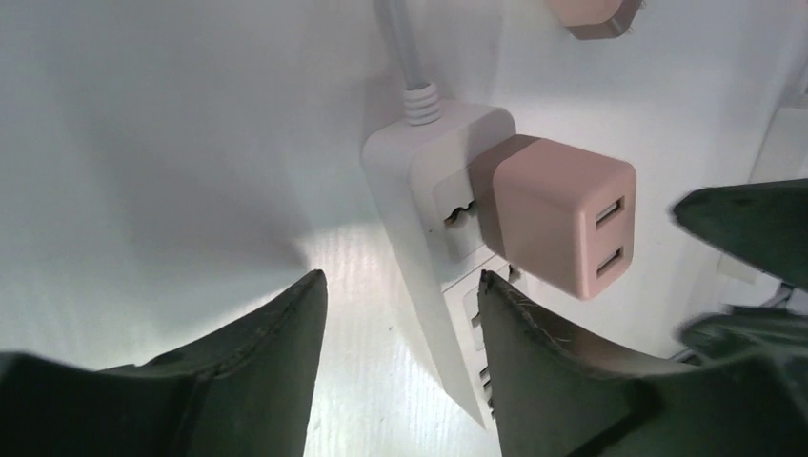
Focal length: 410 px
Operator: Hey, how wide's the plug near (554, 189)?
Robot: Around 52 millimetres.
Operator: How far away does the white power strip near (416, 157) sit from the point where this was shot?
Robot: Around 130 millimetres.
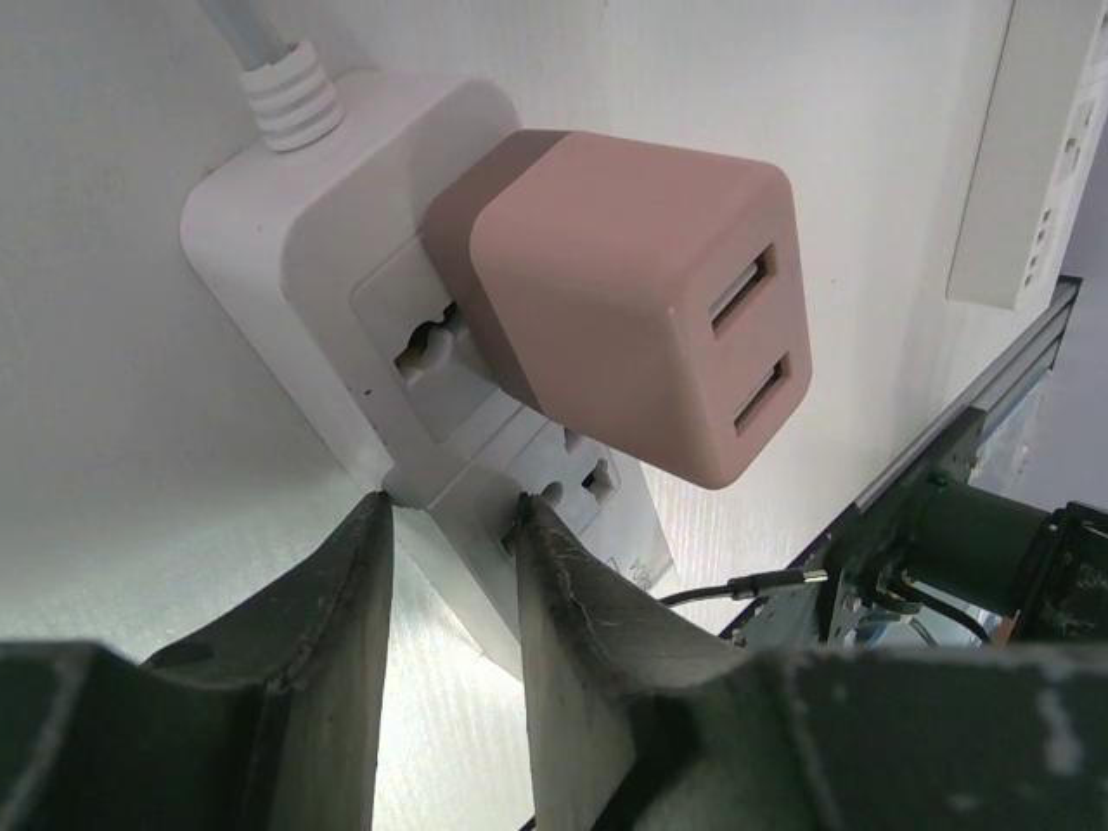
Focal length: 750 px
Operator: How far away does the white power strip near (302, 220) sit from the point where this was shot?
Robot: Around 95 millimetres.
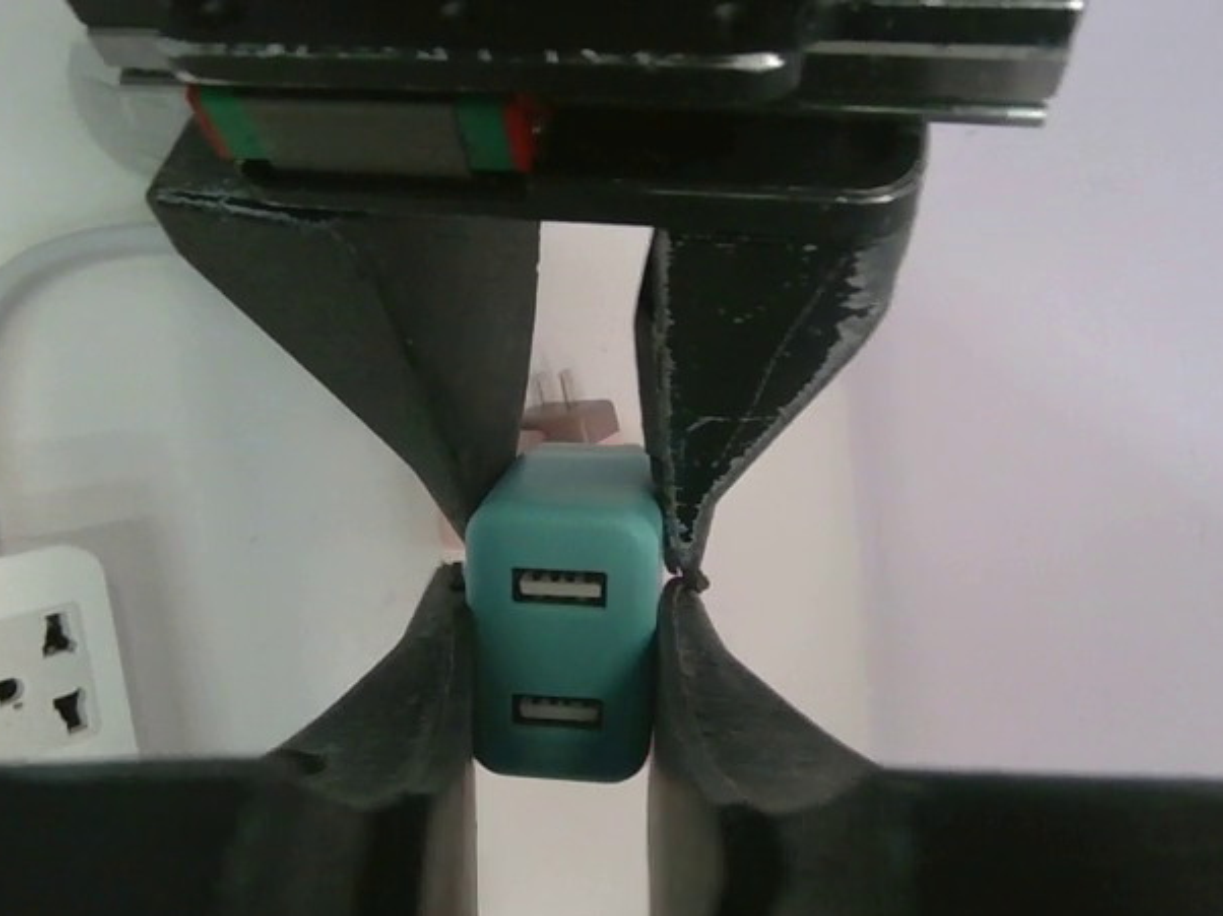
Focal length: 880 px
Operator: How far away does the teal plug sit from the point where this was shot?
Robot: Around 112 millimetres.
